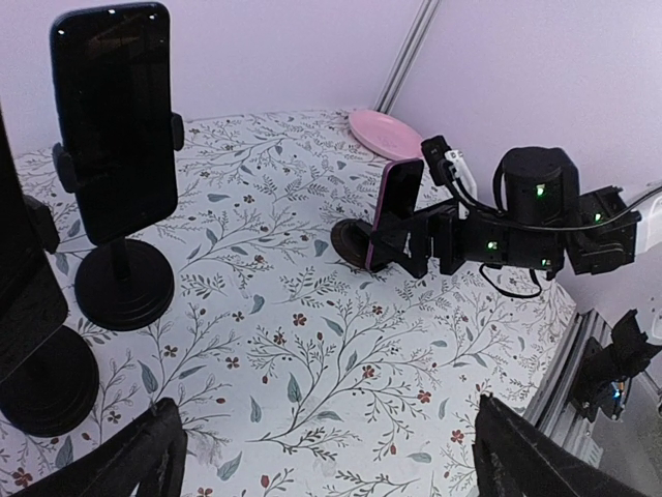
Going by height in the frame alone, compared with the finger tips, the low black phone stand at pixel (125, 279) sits higher.
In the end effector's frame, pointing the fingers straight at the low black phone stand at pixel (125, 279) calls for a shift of 20.9 centimeters to the left and 8.4 centimeters down.
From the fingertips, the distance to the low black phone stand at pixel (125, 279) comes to 31.0 centimeters.
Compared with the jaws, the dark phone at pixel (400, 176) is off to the right.
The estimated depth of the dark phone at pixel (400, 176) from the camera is 39.7 centimeters.
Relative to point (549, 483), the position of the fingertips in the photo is higher.
